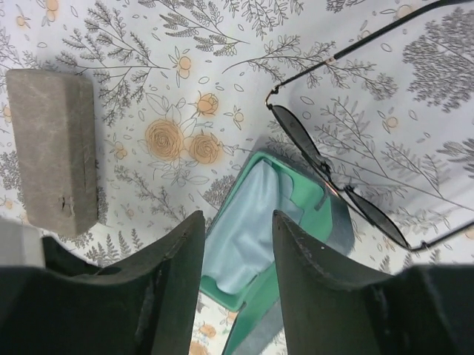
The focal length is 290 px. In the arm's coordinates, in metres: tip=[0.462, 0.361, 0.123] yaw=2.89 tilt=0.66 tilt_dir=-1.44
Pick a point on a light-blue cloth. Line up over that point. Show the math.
Light-blue cloth: pixel (239, 248)
Where the gripper would land: (270, 175)
Gap right in the image: about -0.030 m
Gap up in the image: about -0.074 m
Image right, in the arm's axes = (cos(yaw), sin(yaw)) = (cos(2.89), sin(2.89)) = (-0.969, 0.249)
Image up, in the arm's axes = (-sin(yaw), cos(yaw)) = (-0.249, -0.969)
Move = gap right * image right + gap up * image up = -0.030 * (-0.969, 0.249) + (-0.074) * (-0.249, -0.969) = (0.047, 0.064) m
Goal = tip + move = (0.462, 0.361) + (0.047, 0.064) = (0.509, 0.425) m
Length of the move = sqrt(0.047^2 + 0.064^2) = 0.079 m
Lined up before moving (within 0.02 m)? 0.079 >= 0.02, so no
